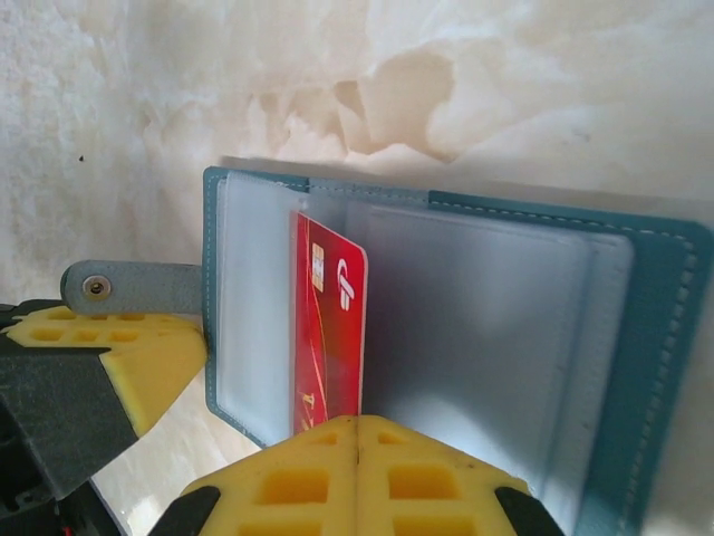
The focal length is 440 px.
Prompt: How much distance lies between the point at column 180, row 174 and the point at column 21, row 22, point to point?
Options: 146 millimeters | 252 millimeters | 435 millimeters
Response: 252 millimeters

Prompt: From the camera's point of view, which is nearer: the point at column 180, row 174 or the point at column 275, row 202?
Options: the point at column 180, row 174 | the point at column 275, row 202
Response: the point at column 275, row 202

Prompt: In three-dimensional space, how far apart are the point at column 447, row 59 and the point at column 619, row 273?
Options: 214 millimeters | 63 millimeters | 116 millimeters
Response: 63 millimeters

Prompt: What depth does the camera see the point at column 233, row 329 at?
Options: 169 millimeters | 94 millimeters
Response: 169 millimeters

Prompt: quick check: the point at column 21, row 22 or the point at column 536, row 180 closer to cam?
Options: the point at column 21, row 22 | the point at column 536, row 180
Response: the point at column 536, row 180

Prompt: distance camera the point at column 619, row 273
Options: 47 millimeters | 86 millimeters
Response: 86 millimeters

